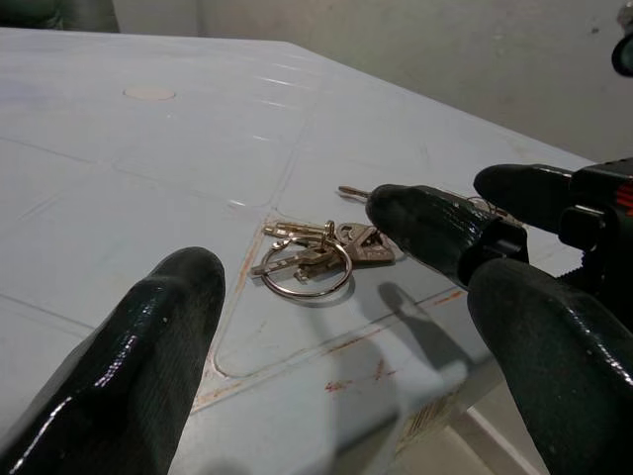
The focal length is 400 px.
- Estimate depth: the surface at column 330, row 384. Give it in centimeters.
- 13.4 centimeters
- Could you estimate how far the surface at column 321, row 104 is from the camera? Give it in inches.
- 17.1 inches
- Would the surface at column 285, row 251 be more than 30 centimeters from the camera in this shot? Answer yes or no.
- No
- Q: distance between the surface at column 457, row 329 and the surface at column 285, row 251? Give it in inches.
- 3.3 inches
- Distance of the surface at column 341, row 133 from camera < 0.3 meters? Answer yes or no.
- No
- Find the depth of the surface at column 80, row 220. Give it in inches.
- 7.5 inches
